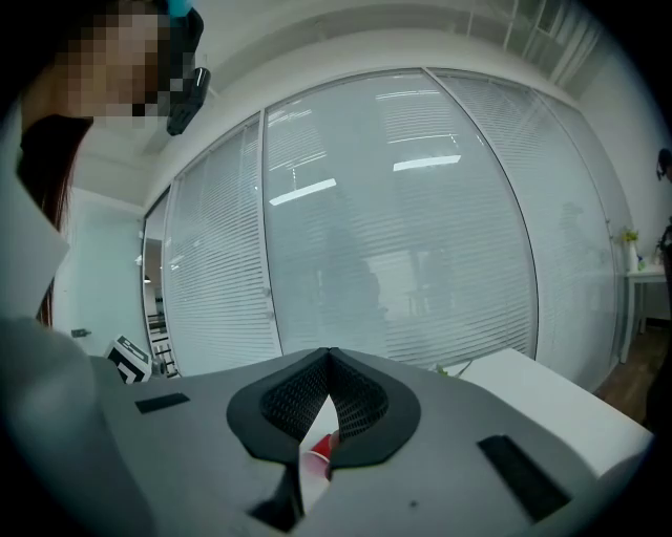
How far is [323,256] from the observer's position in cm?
57.1

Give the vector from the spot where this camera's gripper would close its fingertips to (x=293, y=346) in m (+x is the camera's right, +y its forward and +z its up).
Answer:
(-0.152, 0.472, -0.248)

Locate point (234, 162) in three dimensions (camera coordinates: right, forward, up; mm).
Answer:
(-599, 755, 655)

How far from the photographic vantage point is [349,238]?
0.552 m

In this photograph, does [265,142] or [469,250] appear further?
[265,142]

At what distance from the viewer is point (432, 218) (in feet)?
1.583

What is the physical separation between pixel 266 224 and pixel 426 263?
64.7 cm

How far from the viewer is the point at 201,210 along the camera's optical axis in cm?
79.5

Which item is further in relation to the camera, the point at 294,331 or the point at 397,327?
the point at 294,331

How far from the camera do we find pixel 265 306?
0.617 metres

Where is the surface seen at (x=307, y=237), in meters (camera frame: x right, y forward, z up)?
(-0.102, 0.592, 0.125)

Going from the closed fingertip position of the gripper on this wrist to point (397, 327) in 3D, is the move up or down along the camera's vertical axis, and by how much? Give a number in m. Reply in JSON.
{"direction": "down", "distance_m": 0.140}

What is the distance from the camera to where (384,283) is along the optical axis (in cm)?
51.3

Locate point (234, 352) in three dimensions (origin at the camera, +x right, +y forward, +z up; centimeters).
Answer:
(-48.3, 64.8, -40.4)

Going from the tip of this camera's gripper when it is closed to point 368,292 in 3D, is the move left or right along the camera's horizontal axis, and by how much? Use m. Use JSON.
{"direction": "right", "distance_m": 0.122}

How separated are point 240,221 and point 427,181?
2.706 ft

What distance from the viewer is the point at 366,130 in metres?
0.557

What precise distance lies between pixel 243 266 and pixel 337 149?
66.6cm

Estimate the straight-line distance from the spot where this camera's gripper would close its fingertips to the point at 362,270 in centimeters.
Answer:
44.3

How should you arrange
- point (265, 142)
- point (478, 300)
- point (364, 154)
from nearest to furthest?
point (478, 300) < point (364, 154) < point (265, 142)

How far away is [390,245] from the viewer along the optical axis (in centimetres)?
51.5

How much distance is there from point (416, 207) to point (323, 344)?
59.4cm

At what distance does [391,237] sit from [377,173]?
0.260 m

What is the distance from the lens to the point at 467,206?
449 millimetres

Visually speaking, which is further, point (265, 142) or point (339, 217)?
point (265, 142)

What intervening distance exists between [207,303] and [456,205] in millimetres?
1219

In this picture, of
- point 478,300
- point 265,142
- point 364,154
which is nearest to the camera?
point 478,300
